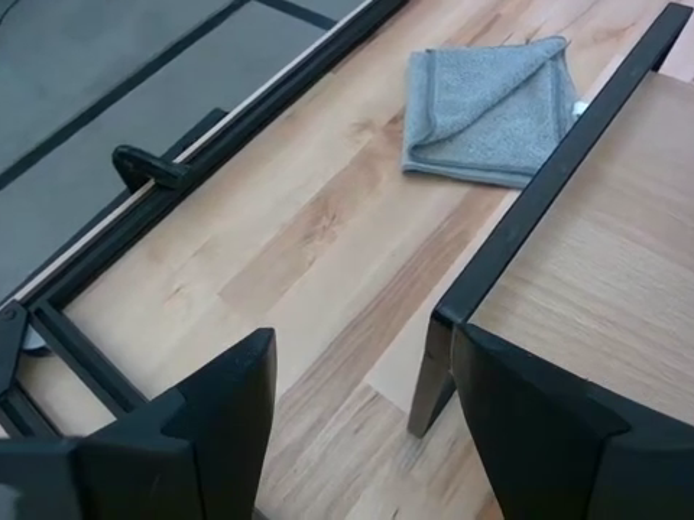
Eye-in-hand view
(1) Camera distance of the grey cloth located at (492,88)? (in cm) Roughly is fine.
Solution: 44
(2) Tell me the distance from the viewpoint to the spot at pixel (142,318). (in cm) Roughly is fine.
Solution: 36
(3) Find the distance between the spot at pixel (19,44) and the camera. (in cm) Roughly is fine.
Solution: 200
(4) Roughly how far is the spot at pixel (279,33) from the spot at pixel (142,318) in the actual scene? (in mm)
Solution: 1829
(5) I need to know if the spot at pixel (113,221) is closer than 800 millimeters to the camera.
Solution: yep
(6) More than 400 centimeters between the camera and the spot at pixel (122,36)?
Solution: nope
